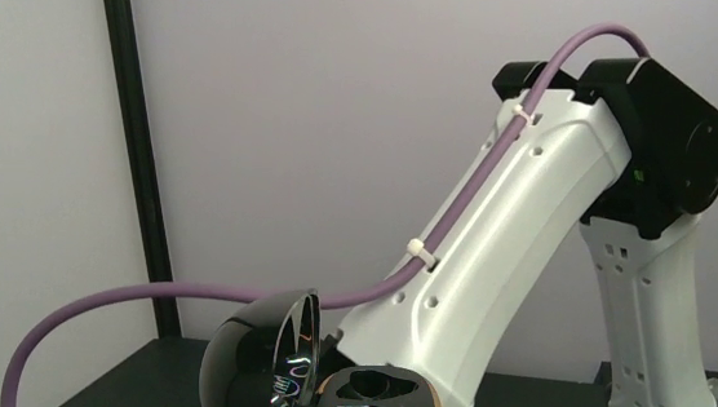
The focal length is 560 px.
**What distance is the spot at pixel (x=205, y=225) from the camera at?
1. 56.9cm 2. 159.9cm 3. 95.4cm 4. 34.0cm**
3

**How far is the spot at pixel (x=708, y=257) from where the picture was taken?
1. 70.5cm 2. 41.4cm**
1

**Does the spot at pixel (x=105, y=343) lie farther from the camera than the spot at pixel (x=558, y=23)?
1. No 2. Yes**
2

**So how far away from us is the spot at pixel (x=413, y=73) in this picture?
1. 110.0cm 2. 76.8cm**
2

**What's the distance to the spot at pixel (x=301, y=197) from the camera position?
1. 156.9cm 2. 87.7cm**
2

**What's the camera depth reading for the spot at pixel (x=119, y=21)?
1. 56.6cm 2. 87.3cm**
2

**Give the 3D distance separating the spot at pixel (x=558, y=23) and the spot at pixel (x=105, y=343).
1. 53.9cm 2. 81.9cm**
2

